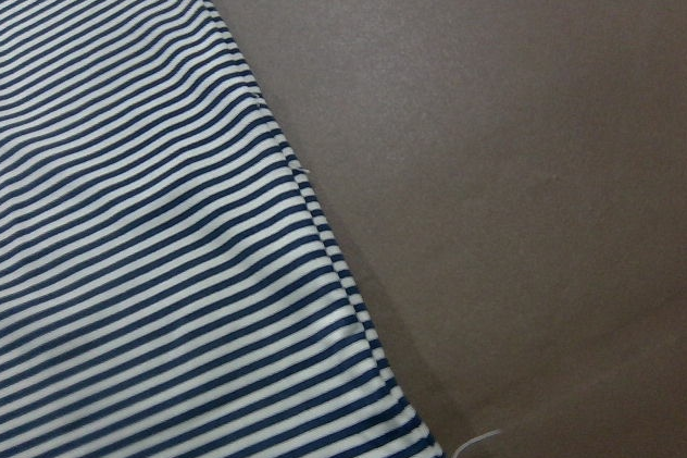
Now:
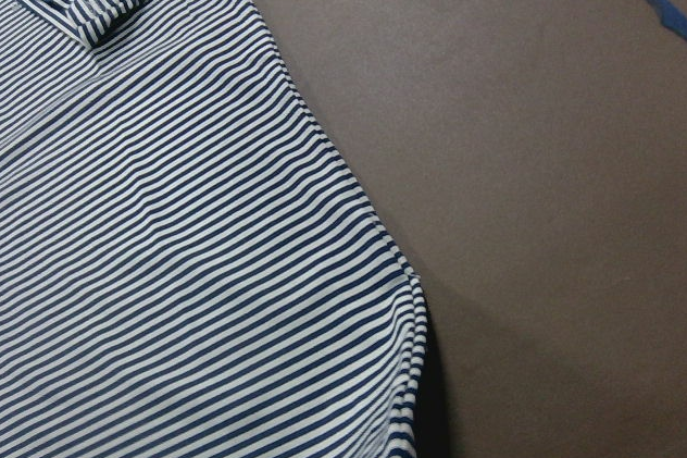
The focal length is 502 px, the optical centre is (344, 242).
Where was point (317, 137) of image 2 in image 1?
[202, 4]
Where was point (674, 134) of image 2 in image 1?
[620, 11]
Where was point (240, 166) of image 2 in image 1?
[107, 38]
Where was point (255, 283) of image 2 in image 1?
[106, 174]
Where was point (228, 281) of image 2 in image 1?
[73, 171]
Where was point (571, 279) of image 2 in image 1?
[488, 174]
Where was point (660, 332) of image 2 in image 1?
[590, 238]
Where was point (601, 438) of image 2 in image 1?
[510, 367]
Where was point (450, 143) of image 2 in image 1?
[360, 16]
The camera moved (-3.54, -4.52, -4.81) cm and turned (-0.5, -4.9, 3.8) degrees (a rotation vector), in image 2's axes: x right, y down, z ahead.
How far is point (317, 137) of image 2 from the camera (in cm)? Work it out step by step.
In image 1: (202, 4)
Lens distortion: small
Corrected for the turn = (202, 4) rotated by (0.5, 4.9, -3.8) degrees = (232, 12)
Disparity in y = 12 - 137 = -125 px
Pixels from centre = 12 - 242 = -230 px
Depth = (focal length * move down - pixels from centre * move ahead) / disparity = (502 * (-4.52) - (-230) * (-4.81)) / (-125) = (-2269.04 - 1106.3) / (-125) = -3375.34 / (-125) = 27.0 cm
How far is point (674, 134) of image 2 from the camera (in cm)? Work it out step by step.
In image 1: (620, 11)
Lens distortion: small
Corrected for the turn = (620, 11) rotated by (0.5, 4.9, -3.8) degrees = (663, -27)
Disparity in y = -27 - 134 = -161 px
Pixels from centre = -27 - 242 = -269 px
Depth = (focal length * move down - pixels from centre * move ahead) / disparity = (502 * (-4.52) - (-269) * (-4.81)) / (-161) = (-2269.04 - 1293.89) / (-161) = -3562.93 / (-161) = 22.1 cm
